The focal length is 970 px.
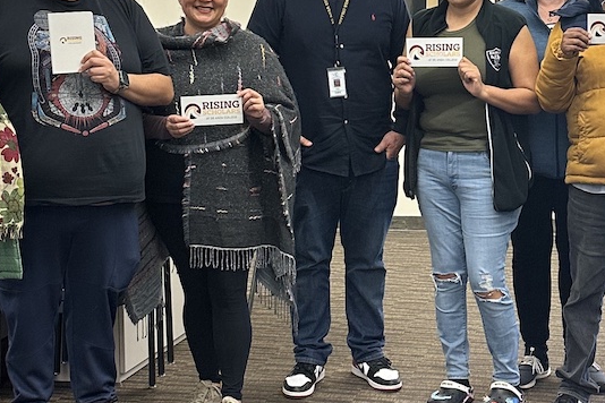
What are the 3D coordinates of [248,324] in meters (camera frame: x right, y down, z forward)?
(-0.17, 0.39, 3.09)

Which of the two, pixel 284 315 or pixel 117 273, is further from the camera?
pixel 284 315

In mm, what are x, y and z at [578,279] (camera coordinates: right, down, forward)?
(863, 244, 2984)

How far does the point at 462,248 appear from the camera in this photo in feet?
10.3

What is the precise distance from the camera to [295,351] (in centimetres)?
356

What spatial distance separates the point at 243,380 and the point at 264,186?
0.66m

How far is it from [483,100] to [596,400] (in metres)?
1.13

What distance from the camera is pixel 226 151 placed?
2.92 meters

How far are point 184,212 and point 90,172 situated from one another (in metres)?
0.37

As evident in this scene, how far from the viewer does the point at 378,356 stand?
3547mm

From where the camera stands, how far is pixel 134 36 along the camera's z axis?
2.77m

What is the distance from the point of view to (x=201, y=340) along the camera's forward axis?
3.16 meters

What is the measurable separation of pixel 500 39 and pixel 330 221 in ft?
2.95

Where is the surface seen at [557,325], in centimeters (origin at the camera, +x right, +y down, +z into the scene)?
(113, 55, 423)

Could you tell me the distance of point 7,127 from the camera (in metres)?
2.50

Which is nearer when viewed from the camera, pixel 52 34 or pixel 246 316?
pixel 52 34

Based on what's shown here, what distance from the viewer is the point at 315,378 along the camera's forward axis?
351 centimetres

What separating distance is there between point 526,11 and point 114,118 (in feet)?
4.73

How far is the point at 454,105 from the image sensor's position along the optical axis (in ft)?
9.92

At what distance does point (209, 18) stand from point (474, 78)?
0.82 metres

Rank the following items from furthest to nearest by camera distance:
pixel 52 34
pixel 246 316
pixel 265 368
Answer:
pixel 265 368
pixel 246 316
pixel 52 34

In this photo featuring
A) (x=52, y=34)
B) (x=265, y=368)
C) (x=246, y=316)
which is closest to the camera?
(x=52, y=34)
